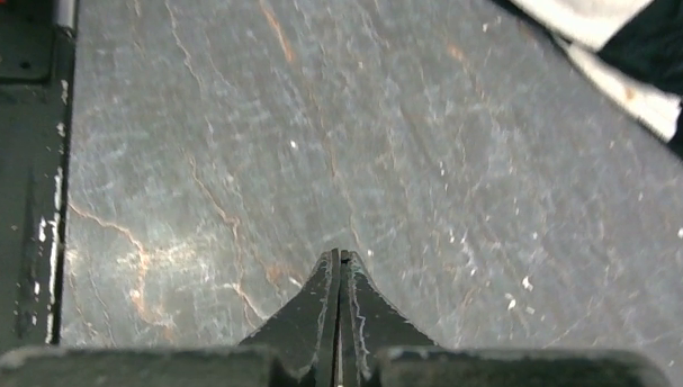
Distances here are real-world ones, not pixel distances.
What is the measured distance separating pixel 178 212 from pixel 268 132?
0.313 feet

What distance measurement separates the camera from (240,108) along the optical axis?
1.276 ft

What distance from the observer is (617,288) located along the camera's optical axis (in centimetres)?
43.2

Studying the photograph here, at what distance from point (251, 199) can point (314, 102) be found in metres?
0.104

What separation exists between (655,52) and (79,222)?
1.778 feet

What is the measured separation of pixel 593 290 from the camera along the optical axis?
0.424m

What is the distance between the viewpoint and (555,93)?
499 millimetres

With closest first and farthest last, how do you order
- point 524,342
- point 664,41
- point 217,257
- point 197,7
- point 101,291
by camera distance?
1. point 101,291
2. point 217,257
3. point 524,342
4. point 197,7
5. point 664,41

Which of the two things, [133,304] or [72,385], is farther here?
[133,304]

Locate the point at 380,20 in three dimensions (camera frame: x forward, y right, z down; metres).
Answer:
(0.467, 0.038, -0.164)

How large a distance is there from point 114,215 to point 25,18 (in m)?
0.162

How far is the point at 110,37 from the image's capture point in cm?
37.9

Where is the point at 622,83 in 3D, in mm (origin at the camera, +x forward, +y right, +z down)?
(516, 300, -117)

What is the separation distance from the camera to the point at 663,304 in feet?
1.448

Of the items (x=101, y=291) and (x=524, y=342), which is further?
(x=524, y=342)

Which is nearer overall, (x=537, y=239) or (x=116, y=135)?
(x=116, y=135)

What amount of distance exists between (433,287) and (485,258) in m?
0.057

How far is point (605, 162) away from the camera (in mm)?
485

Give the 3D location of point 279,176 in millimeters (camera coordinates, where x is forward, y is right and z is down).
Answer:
(377, -48, -13)

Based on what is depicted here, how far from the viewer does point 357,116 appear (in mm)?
419

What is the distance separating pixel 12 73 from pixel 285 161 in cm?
19.8

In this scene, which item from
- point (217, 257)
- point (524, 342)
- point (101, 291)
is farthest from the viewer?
point (524, 342)

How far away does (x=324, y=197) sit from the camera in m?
0.382
